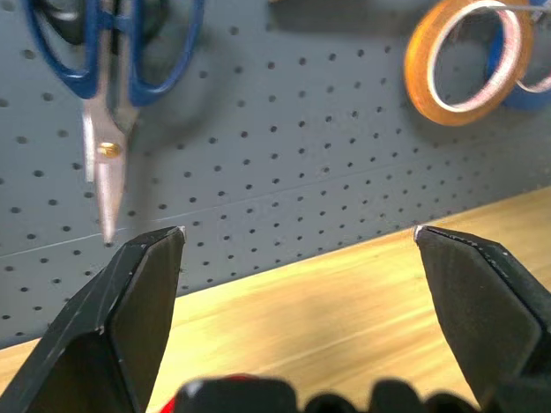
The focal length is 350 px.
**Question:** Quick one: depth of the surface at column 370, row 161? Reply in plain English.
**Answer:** The surface at column 370, row 161 has a depth from the camera of 33.0 cm.

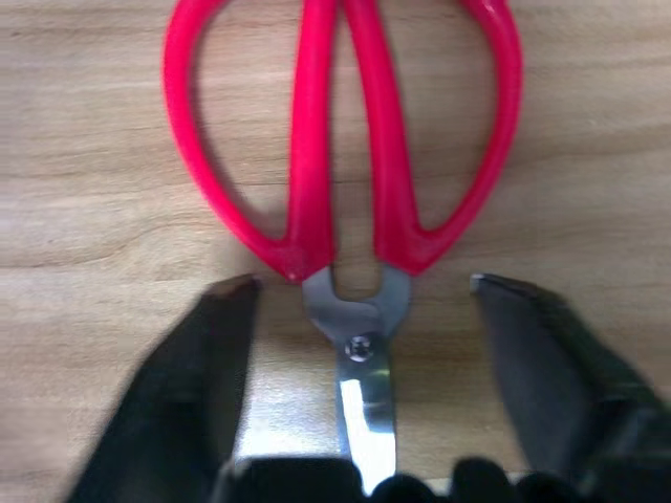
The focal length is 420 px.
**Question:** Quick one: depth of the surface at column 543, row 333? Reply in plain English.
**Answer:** The surface at column 543, row 333 has a depth from the camera of 7.4 cm.

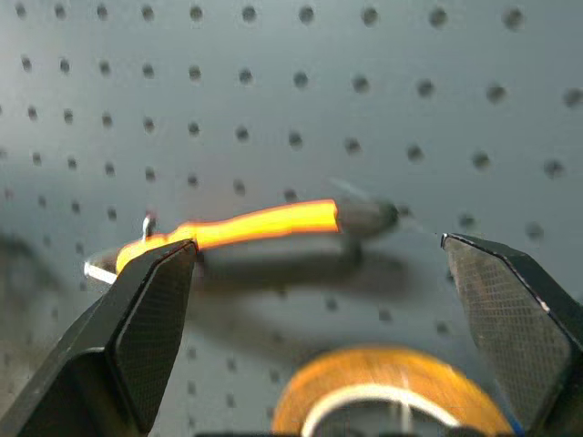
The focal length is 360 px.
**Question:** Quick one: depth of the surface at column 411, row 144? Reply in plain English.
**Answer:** The surface at column 411, row 144 has a depth from the camera of 14.2 cm.

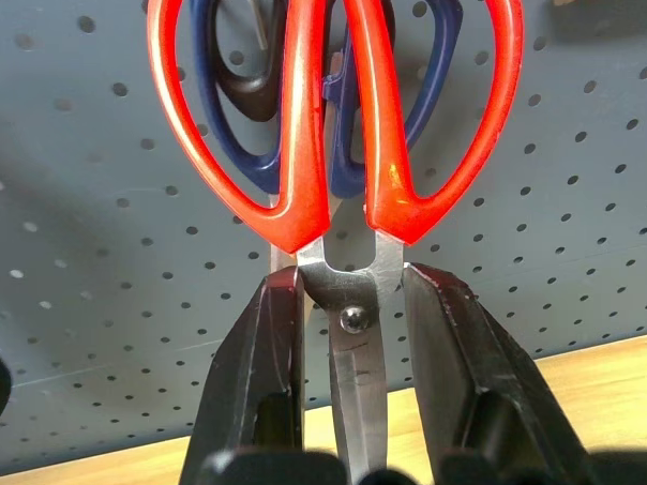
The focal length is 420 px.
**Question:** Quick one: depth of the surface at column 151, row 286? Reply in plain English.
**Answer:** The surface at column 151, row 286 has a depth from the camera of 22.9 cm.

